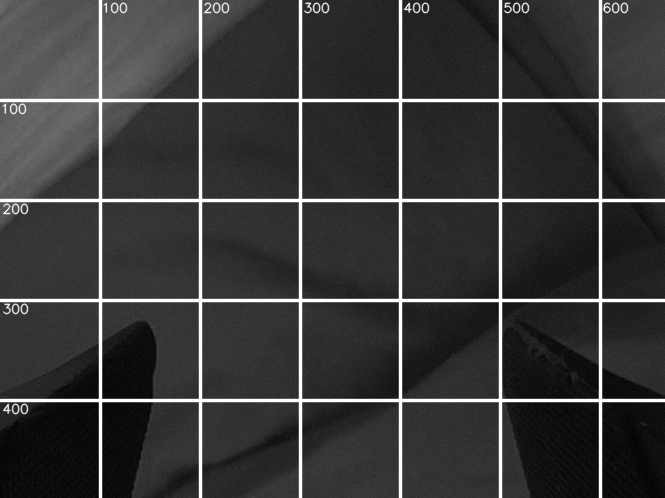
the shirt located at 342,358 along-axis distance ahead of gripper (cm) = 2
